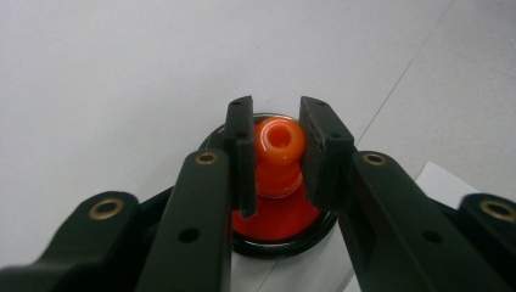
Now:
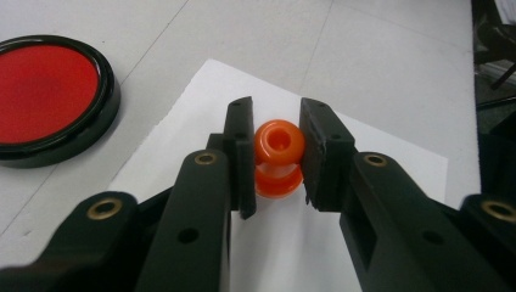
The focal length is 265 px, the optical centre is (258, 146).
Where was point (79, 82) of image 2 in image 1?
hidden
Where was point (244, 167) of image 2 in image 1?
on the gripper
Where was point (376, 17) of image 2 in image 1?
out of view
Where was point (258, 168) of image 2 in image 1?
moved
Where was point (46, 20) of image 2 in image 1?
[264, 86]
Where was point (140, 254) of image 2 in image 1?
on the gripper
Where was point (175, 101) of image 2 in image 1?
hidden
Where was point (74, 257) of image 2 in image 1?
on the gripper
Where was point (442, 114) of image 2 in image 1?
out of view
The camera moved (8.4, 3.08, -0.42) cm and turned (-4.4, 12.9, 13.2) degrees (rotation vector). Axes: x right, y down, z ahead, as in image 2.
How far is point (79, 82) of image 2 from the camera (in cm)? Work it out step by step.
In image 1: hidden, so can't triangulate
Depth by eye ~ 12.5 cm
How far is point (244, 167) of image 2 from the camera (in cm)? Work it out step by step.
In image 1: it moves with the camera, so can't triangulate
Depth by eye ~ 7.9 cm
